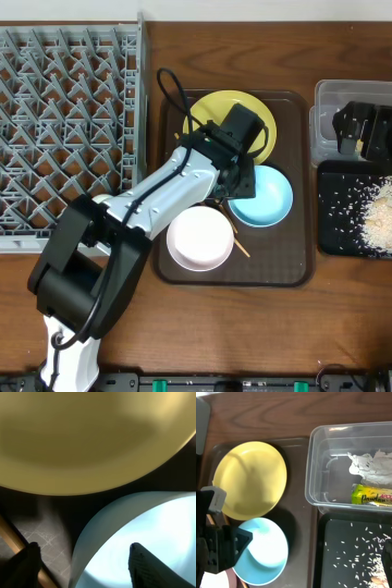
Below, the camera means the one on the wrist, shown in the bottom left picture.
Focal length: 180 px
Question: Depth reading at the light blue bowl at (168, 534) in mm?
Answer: 132 millimeters.

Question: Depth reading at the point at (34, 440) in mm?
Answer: 95 millimeters.

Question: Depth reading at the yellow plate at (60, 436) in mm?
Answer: 99 millimeters.

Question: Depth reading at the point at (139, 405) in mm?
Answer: 106 millimeters.

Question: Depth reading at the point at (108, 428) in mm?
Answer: 105 millimeters.

